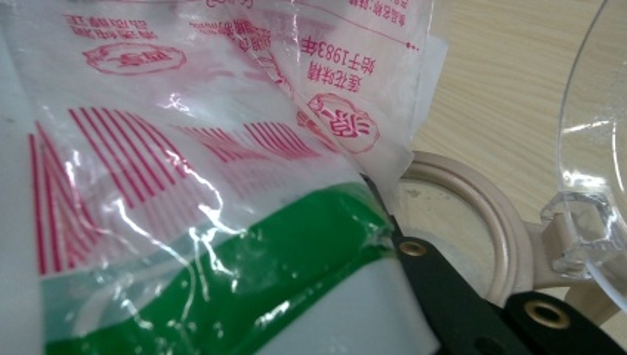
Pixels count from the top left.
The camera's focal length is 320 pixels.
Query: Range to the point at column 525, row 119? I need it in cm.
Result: About 23 centimetres
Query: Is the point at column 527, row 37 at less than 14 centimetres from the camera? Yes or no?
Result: No
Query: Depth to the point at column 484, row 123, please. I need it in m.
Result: About 0.24 metres
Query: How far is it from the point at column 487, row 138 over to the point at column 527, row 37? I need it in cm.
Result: About 13 centimetres
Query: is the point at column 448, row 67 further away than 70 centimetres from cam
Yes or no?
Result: No
